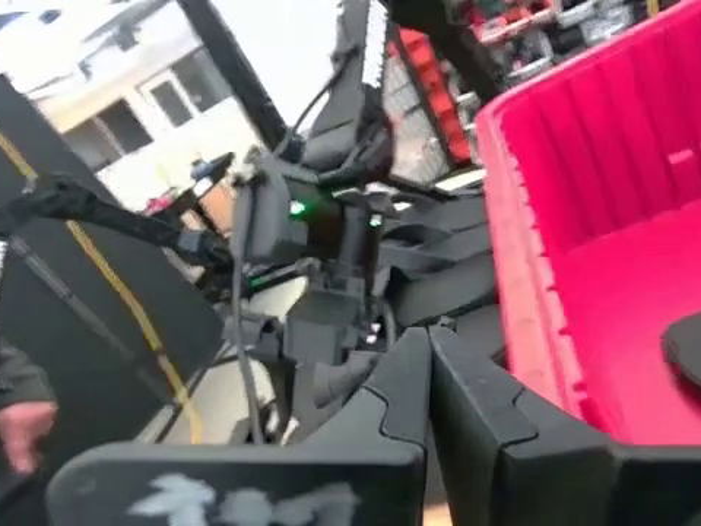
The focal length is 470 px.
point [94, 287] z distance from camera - 2.41 m
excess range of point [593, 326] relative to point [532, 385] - 0.26 m
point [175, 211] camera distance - 2.86 m
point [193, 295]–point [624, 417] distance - 2.74 m
